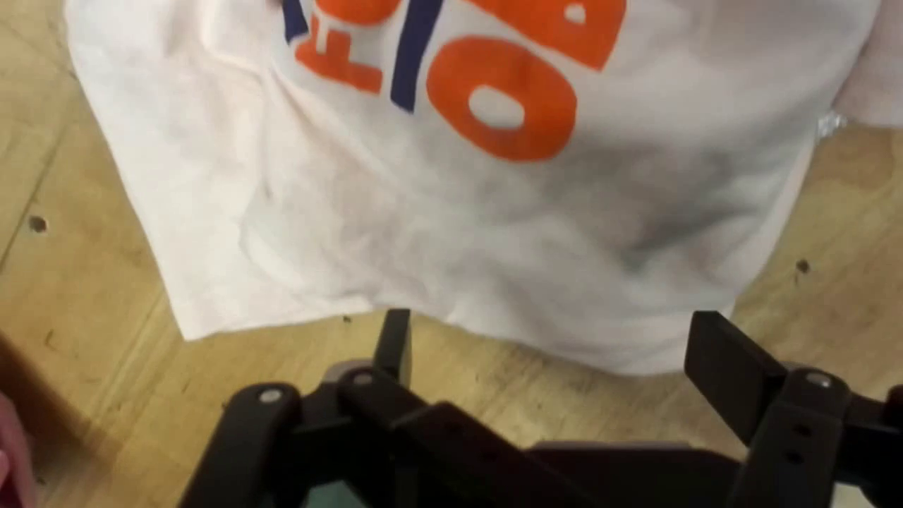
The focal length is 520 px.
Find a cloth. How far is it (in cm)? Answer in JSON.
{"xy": [503, 164], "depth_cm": 19.4}
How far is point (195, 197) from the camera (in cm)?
23.8
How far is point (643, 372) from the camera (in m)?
0.247
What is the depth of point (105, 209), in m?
0.259
